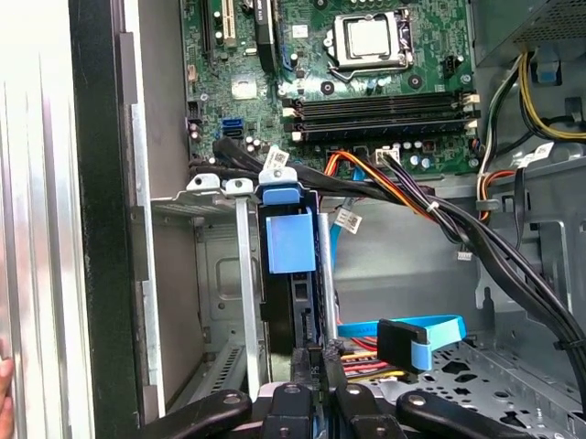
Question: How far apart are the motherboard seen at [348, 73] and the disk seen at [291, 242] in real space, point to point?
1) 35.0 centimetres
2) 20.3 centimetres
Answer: 2

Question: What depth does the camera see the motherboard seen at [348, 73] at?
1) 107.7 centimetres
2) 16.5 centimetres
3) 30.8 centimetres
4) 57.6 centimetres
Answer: 3

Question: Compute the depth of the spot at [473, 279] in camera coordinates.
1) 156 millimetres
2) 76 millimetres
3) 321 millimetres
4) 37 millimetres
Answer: 3

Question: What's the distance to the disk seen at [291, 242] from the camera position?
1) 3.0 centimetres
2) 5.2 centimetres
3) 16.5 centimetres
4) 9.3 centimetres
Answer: 3

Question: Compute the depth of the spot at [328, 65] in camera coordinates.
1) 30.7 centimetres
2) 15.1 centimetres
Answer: 1

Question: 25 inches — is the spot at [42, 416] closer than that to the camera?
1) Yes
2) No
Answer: 1

